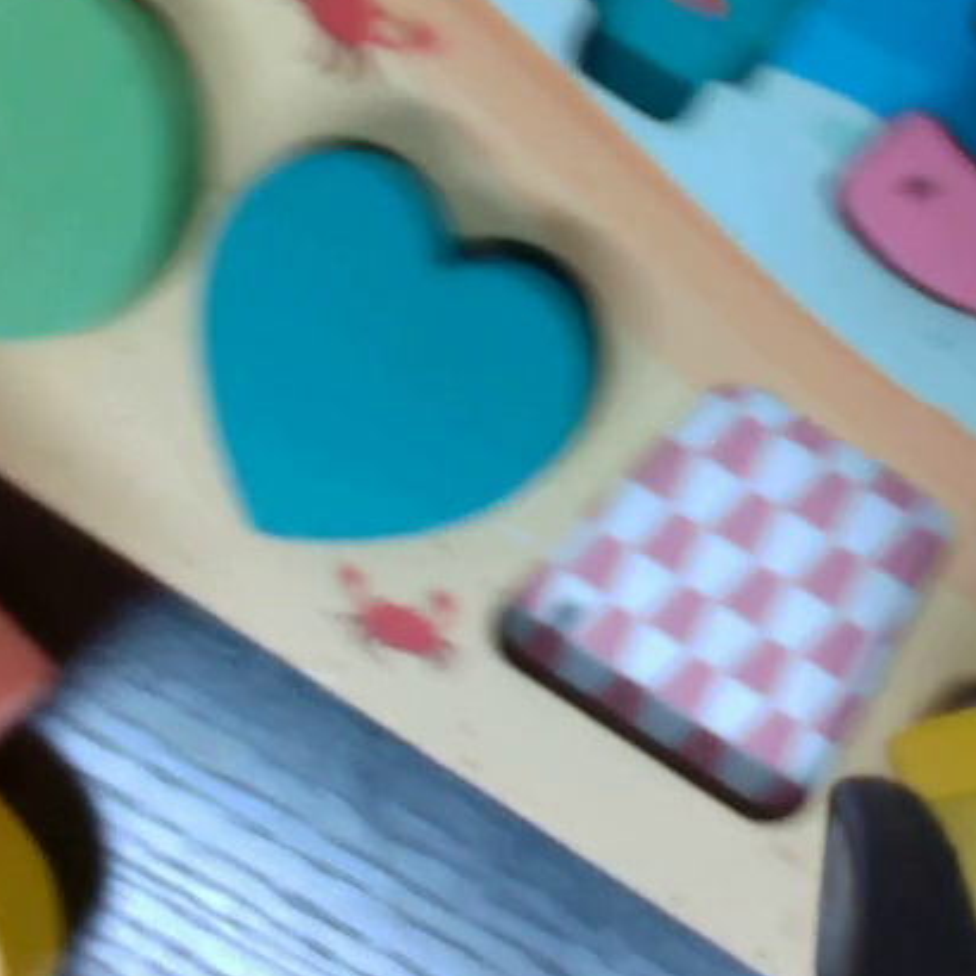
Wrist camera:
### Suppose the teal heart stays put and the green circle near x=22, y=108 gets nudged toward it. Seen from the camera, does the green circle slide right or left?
right

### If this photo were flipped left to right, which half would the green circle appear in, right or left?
right

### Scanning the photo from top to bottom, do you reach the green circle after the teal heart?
no

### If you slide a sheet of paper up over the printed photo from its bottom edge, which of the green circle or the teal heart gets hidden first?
the teal heart

